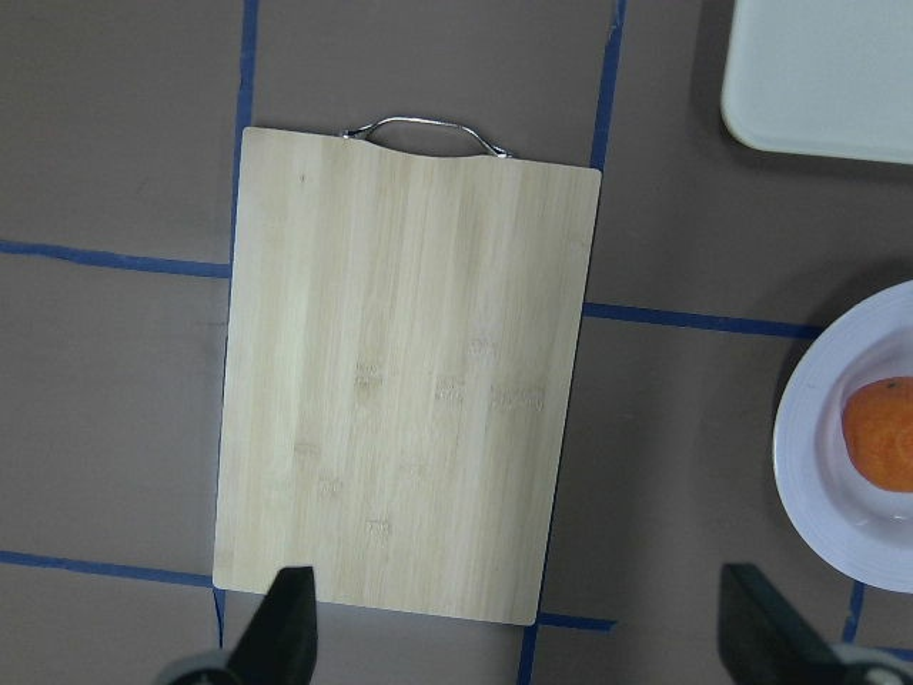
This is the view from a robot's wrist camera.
Question: 20 centimetres forward along the gripper axis — would that still leave it short of the plate @ <858, 524>? Write 1 for yes and 0 for no.
Answer: 1

Question: how far in front of the tool tip is the orange @ <879, 407>, along the approach
Answer: 27.1 centimetres ahead.

Question: Sideways move to line up with the orange @ <879, 407>, please.
Answer: For the orange @ <879, 407>: 25.8 centimetres to the right.

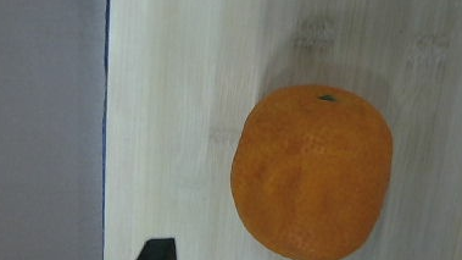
Question: 11 centimetres forward along the gripper axis — would that still leave it short of the orange @ <310, 180>? Write 1 for yes and 0 for no.
Answer: 0

Question: Sideways move to line up with the orange @ <310, 180>, please.
Answer: For the orange @ <310, 180>: 0.9 centimetres to the left.

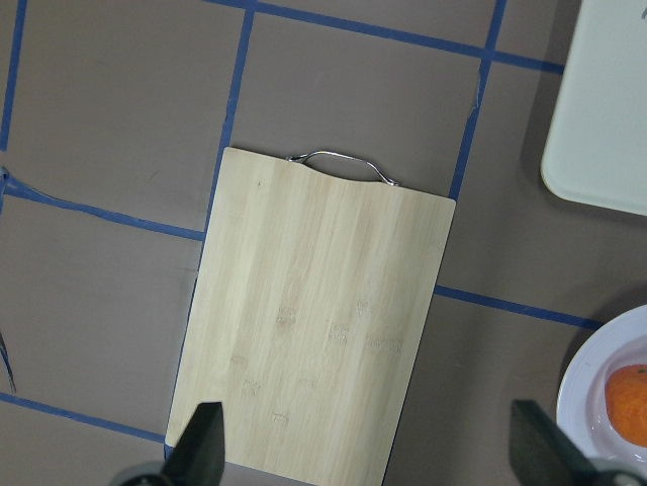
Question: 10 centimetres forward along the gripper axis — would that still leave it short of the plate @ <617, 346>? Write 1 for yes and 0 for no.
Answer: 1

Question: Sideways move to line up with the plate @ <617, 346>, please.
Answer: For the plate @ <617, 346>: 26.9 centimetres to the right.

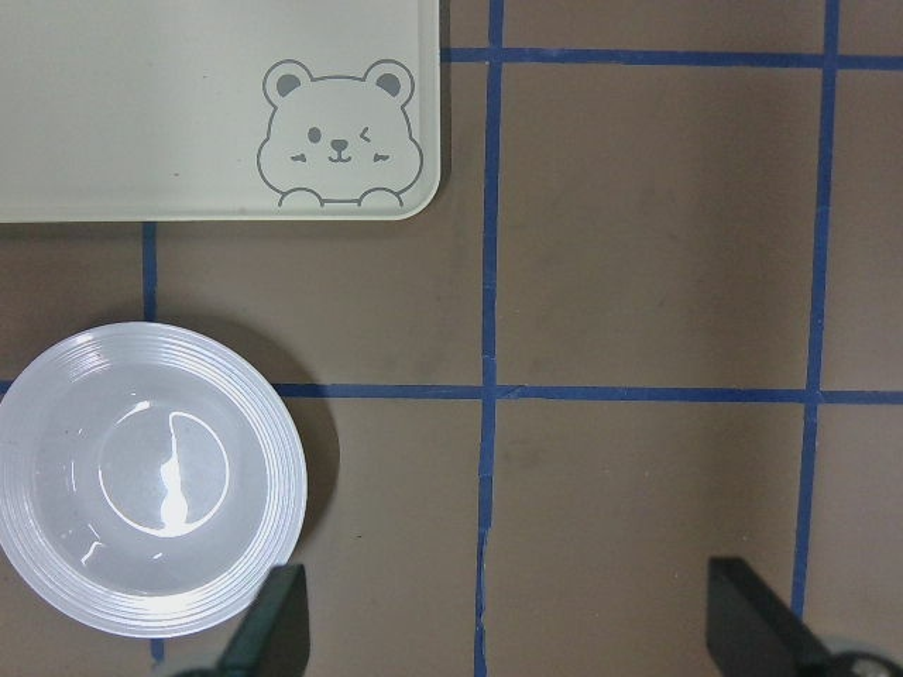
Question: 60 centimetres forward along the gripper axis — would that still leave it short of the tray @ <161, 109>? Write 1 for yes and 0 for no.
Answer: 0

Question: Sideways move to line up with the tray @ <161, 109>, please.
Answer: For the tray @ <161, 109>: 21.8 centimetres to the left.

